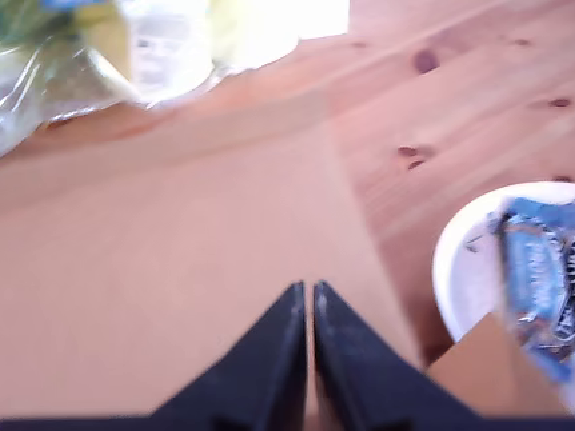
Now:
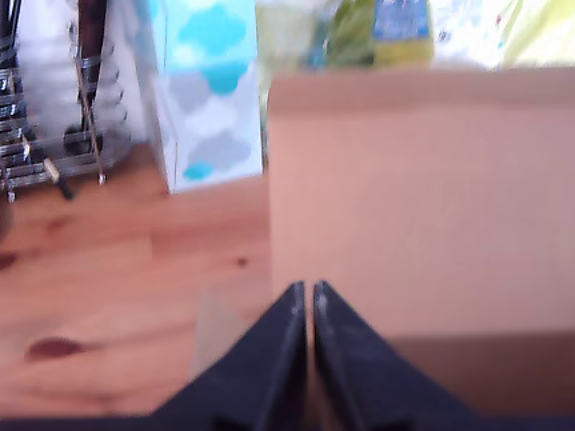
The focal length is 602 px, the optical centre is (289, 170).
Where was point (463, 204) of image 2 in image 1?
[125, 308]
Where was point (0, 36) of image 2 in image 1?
out of view
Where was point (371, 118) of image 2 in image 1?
out of view
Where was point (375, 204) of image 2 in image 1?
[18, 342]
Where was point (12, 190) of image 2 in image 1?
out of view
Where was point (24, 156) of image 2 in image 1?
out of view
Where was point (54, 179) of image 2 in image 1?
out of view
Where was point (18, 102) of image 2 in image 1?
out of view
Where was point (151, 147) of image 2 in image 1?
out of view
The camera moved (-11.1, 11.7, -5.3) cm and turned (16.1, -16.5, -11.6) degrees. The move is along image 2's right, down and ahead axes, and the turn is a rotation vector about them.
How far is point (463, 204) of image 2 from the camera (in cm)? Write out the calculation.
Match in image 1: (125, 308)
Lens distortion: small
Corrected for the turn = (125, 308) rotated by (-16.1, 16.5, 11.6) degrees = (251, 471)
Shift in y = 471 - 204 = 267 px
Pixels from centre = 471 - 170 = 301 px
Depth = (focal length · move down - pixels from centre · move ahead) / shift = (602 · 11.7 - 301 · (-5.3)) / 267 = (7043.4 - (-1595.3)) / 267 = 8638.7 / 267 = 32.4 cm
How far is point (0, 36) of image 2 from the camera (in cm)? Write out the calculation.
Match in image 1: out of view, so can't triangulate
Depth by eye ≈ 51.1 cm
